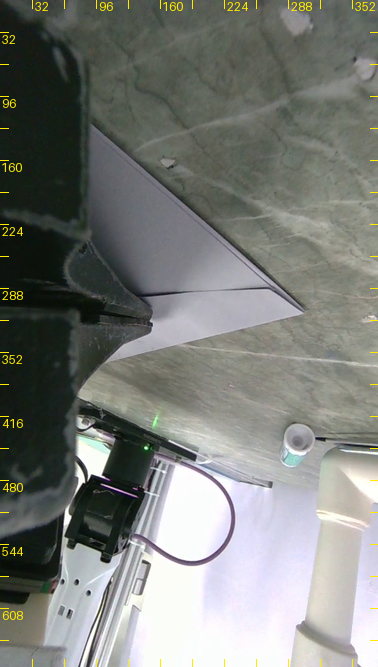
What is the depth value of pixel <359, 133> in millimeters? around 63 mm
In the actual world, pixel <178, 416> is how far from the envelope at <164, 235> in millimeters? around 253 mm
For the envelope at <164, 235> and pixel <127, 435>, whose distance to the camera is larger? pixel <127, 435>
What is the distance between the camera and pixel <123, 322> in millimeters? around 108 mm
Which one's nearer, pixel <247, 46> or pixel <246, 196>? pixel <247, 46>
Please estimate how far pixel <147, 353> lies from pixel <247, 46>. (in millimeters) around 161 mm
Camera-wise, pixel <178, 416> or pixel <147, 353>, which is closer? pixel <147, 353>
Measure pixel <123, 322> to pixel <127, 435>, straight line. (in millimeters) around 402 mm
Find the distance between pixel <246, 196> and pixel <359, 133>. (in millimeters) around 27 mm
